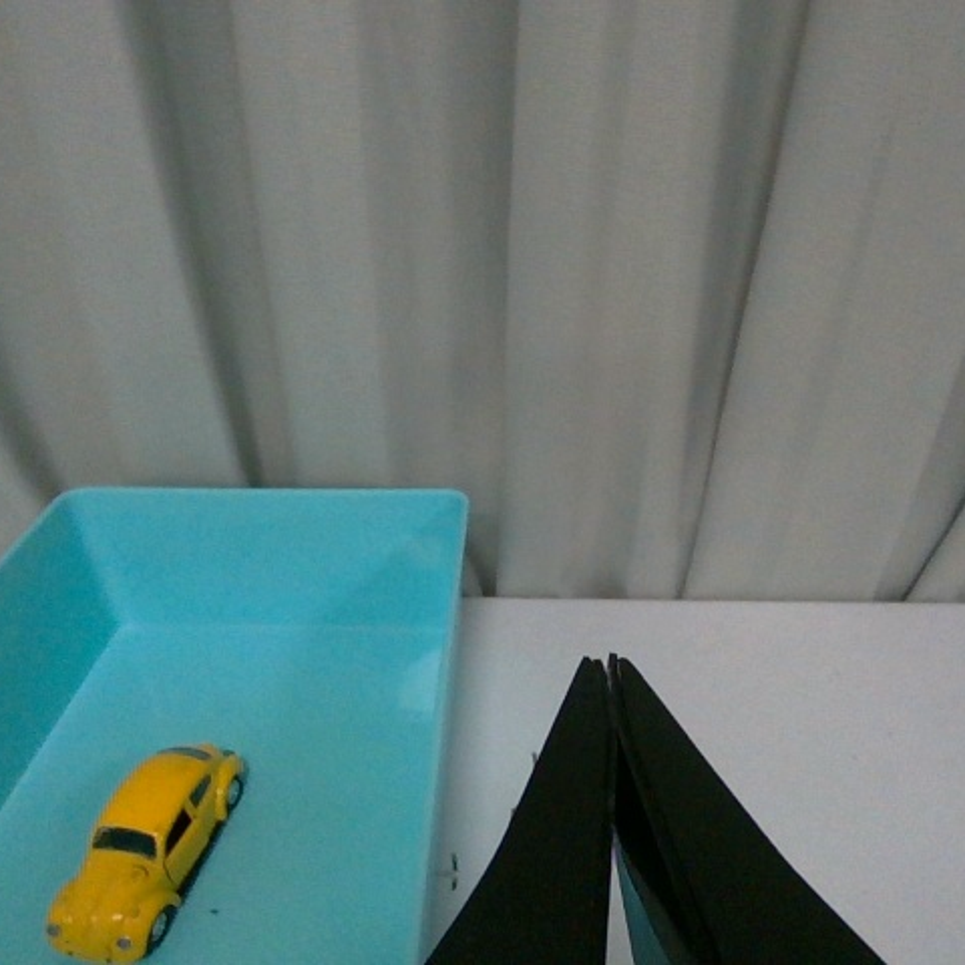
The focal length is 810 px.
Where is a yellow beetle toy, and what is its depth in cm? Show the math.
Pixel: (143, 881)
Endpoints: (97, 825), (193, 877)
Size in pixels = √((193 - 97)² + (877 - 825)²) = 109 px
Actual size ≈ 4.8 cm
Distance from the camera = focal length × actual size / size in pixels = 810 × 4.8 / 109 = 35.7 cm
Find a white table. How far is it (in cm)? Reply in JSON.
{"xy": [921, 764], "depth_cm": 44.5}
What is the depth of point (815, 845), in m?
0.403
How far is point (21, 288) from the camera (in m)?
0.424
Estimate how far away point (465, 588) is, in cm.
55.2
